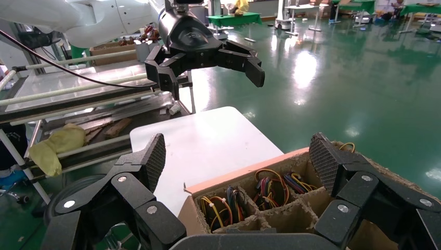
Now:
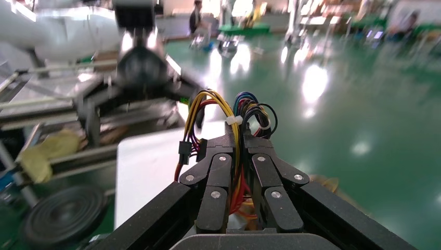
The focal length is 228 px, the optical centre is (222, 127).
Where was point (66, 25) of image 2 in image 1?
[93, 6]
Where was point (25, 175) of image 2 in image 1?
[35, 170]
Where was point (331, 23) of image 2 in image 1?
[319, 8]
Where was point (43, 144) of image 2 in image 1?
[50, 138]
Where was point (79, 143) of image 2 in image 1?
[85, 136]
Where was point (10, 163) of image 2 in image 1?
[19, 159]
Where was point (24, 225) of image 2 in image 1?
[46, 214]
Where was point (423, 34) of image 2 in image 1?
[408, 15]
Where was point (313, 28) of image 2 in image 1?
[302, 14]
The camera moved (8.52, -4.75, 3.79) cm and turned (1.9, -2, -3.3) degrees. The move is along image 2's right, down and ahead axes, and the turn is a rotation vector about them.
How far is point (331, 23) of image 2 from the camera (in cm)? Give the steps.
In image 1: (319, 8)
Lens distortion: small
Without the rotation = (319, 8) rotated by (-1.9, 2, 3.3) degrees = (333, 22)
Shift in x = 333 - 331 = 2 px, too small to triangulate
Depth ≈ 525.5 cm
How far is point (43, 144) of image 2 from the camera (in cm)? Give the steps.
In image 1: (50, 138)
Lens distortion: small
Without the rotation = (50, 138) rotated by (-1.9, 2, 3.3) degrees = (61, 136)
Shift in x = 61 - 43 = 18 px
Pixels from centre = 61 - 222 = -161 px
Depth = (focal length × move right - pixels from centre × move ahead) / shift = (228 × 8.52 - (-161) × 3.79) / 18 = (1942.56 - (-610.19)) / 18 = 2552.75 / 18 = 141.8 cm
